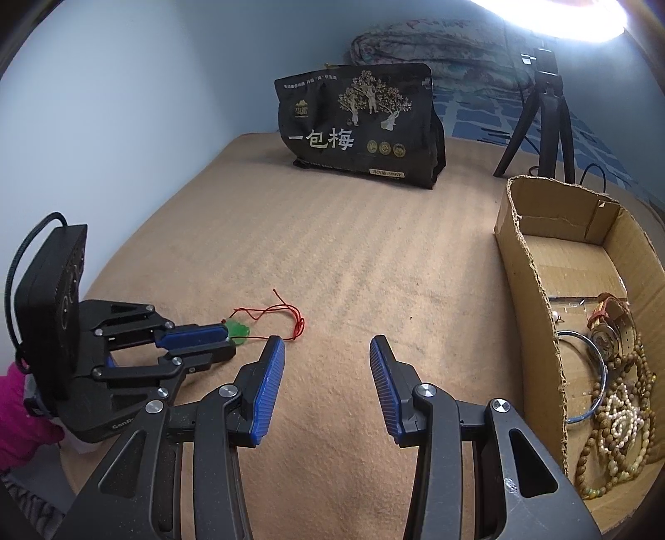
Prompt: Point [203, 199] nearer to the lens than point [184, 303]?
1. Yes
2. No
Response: 2

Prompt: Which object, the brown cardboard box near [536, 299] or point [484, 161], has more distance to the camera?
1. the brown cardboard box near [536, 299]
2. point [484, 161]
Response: 2

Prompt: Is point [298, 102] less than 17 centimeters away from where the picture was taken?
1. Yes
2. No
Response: 2

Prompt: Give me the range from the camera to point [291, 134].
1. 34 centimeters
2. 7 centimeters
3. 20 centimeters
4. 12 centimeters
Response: 1

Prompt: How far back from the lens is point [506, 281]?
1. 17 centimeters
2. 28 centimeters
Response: 1

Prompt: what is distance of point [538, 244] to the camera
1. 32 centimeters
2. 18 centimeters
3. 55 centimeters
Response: 2

